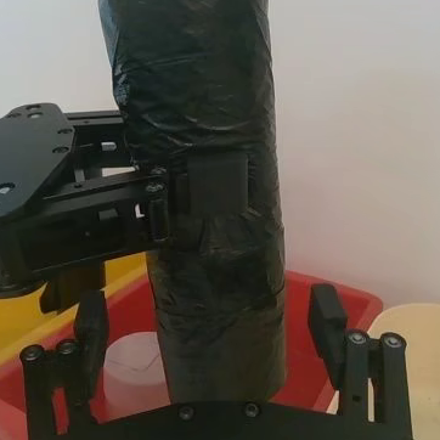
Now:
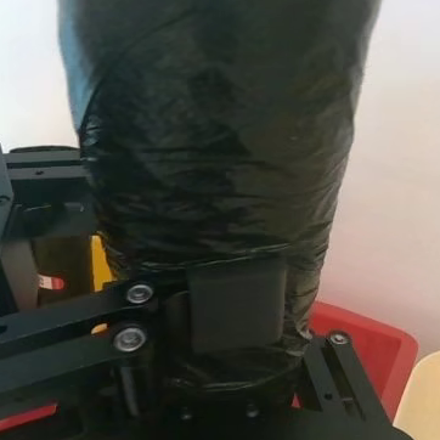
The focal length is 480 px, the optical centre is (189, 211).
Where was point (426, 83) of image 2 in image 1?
[369, 81]
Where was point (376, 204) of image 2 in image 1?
[337, 188]
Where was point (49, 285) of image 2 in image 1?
hidden
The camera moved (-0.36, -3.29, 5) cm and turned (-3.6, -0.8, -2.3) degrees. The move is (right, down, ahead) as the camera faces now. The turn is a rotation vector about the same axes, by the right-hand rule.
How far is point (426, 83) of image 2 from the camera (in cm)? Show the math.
Match in image 1: (369, 81)
Lens distortion: small
With the camera's turn undone = (369, 81) rotated by (3.6, 0.8, 2.3) degrees = (386, 55)
Parallax in x = 386 - 426 = -40 px
Pixels from centre = 386 - 189 = 197 px
Depth = (focal length * move right - pixels from centre * move ahead) / parallax = (480 * (-0.36) - 197 * 5) / (-40) = (-172.8 - 985) / (-40) = -1157.8 / (-40) = 28.9 cm
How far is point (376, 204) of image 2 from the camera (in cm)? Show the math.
Match in image 1: (337, 188)
Lens distortion: small
With the camera's turn undone = (337, 188) rotated by (3.6, 0.8, 2.3) degrees = (346, 164)
Parallax in y = 164 - 204 = -40 px
Pixels from centre = 164 - 211 = -47 px
Depth = (focal length * move down - pixels from centre * move ahead) / parallax = (480 * (-3.29) - (-47) * 5) / (-40) = (-1579.2 - (-235)) / (-40) = -1344.2 / (-40) = 33.6 cm
